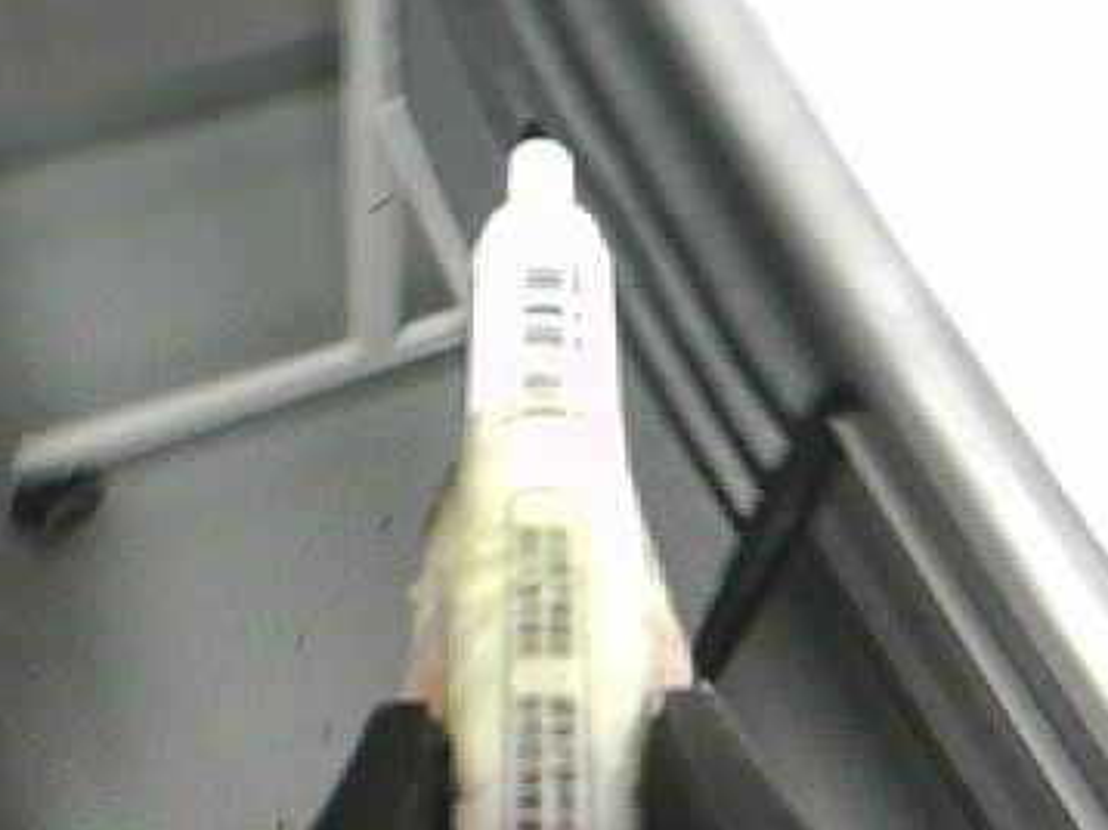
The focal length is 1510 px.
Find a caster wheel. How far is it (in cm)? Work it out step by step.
Position in the image: (51, 506)
Edges: (10, 518), (101, 501)
Span in the image = √((101 − 10)² + (518 − 501)²) = 93 px
True span ≈ 7.0 cm
Distance = focal length × true span ÷ span in the image = 1510 × 7.0 ÷ 93 = 113.7 cm
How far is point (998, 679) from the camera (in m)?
0.45
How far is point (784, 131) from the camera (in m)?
0.39
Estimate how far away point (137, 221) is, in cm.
131.4
